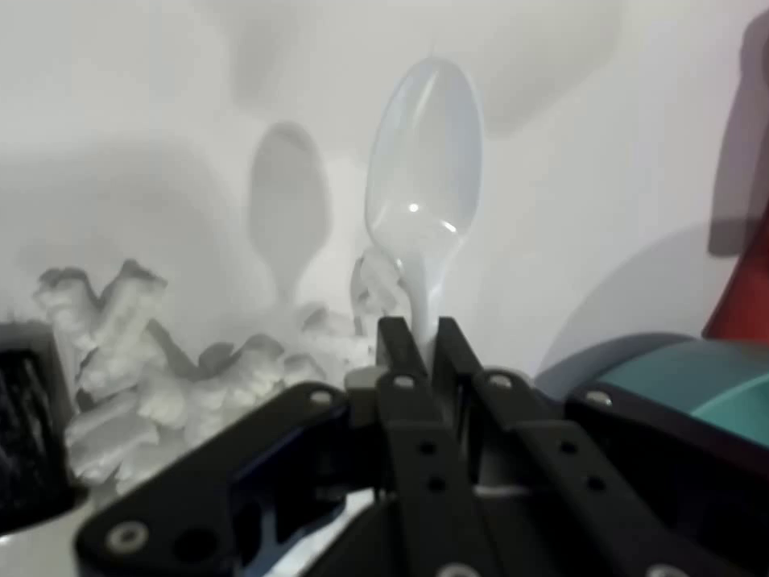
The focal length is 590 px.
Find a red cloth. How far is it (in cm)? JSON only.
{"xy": [766, 313], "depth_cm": 28.5}
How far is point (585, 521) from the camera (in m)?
0.08
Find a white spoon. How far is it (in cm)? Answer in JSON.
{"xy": [427, 151], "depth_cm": 15.9}
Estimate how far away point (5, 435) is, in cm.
20.5
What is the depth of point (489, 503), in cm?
9.4
